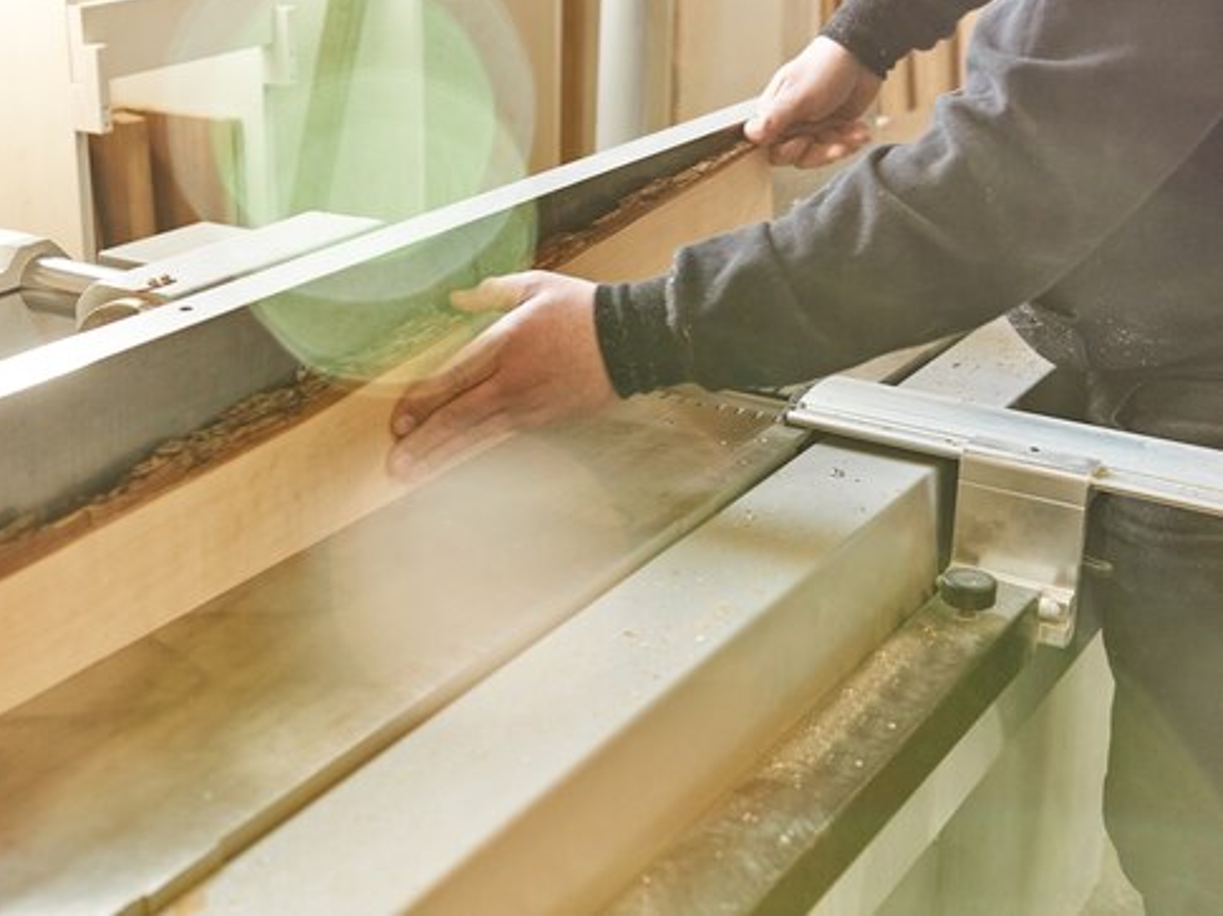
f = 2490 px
- How far into the scene is the metal clamp seen at (1025, 526), counting from the camera? Measure in meters. Format: JSON
- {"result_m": 1.94}
- What's the depth of the metal guide rail seen at (170, 369) in this frame? Measure in meters. Format: JSON
- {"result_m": 1.78}
- Kindly provide the distance between the metal clamp seen at (1025, 526) and the metal guide rail seen at (170, 369). Measure in meters. Format: JSON
- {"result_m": 0.68}
